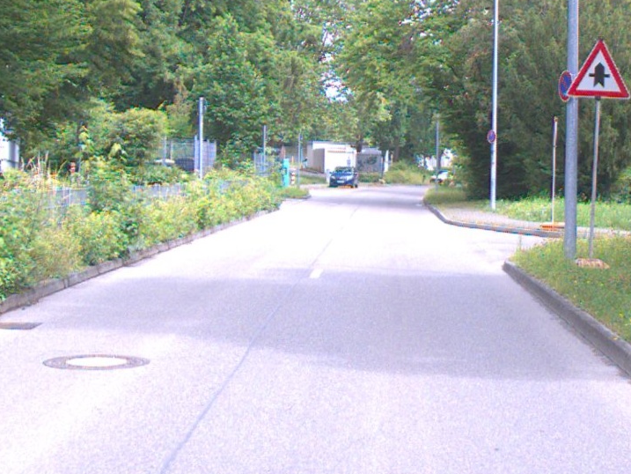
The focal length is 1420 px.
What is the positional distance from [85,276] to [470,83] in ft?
142

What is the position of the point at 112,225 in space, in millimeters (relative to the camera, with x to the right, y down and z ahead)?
(-2736, -153, 19380)

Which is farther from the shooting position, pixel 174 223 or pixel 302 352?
pixel 174 223

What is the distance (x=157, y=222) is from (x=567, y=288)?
30.3ft

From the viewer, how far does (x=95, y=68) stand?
142 feet

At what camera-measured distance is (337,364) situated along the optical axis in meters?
10.8

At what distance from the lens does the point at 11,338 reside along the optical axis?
39.6 feet

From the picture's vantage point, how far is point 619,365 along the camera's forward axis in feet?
36.6

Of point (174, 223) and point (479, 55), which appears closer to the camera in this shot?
point (174, 223)

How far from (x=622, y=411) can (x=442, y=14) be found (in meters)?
53.7

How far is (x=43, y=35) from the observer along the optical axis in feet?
117

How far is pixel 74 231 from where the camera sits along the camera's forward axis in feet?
59.9

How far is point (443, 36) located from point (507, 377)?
51.2 metres

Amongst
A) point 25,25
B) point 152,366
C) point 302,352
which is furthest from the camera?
point 25,25

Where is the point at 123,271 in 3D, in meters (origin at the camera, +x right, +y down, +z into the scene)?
(-2.53, 0.44, 19.09)

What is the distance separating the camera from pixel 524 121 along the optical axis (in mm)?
53597

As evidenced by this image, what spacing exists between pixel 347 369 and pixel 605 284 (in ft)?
16.7

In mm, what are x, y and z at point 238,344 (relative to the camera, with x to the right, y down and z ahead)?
(-622, 832, 11828)

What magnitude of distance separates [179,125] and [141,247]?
5473 cm

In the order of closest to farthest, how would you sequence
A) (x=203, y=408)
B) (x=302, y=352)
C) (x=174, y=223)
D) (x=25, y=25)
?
(x=203, y=408) → (x=302, y=352) → (x=174, y=223) → (x=25, y=25)

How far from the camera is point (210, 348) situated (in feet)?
38.0

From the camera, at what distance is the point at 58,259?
16.7 meters

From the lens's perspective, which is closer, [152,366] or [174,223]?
[152,366]
